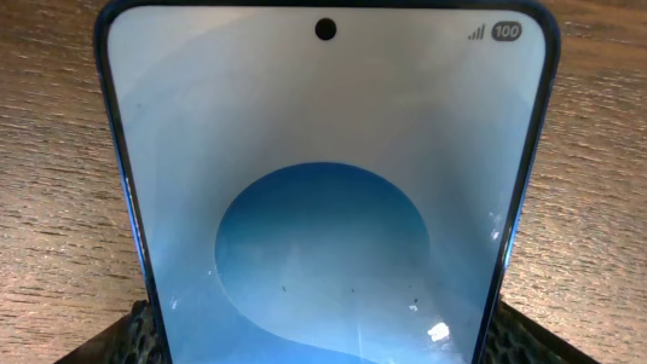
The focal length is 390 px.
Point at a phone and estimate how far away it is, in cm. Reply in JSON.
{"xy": [327, 115], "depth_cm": 6.5}
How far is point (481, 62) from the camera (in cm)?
6.2
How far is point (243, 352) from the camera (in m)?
0.086
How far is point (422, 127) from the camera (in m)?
0.066
